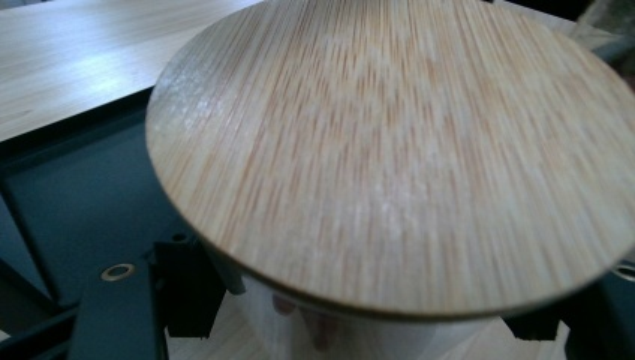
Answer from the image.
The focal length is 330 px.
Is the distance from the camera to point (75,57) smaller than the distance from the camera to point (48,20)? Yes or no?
yes
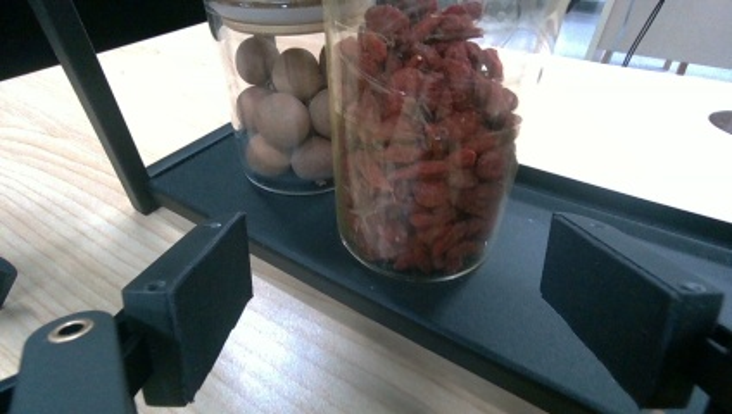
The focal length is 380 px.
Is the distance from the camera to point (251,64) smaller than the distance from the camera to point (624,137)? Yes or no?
yes
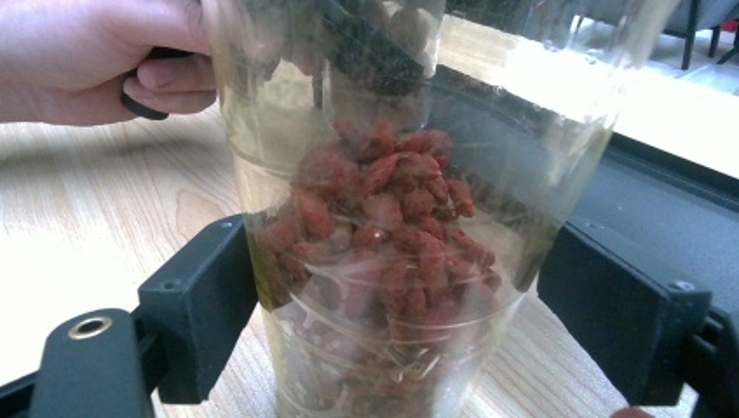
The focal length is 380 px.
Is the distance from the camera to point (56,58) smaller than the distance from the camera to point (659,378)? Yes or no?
no
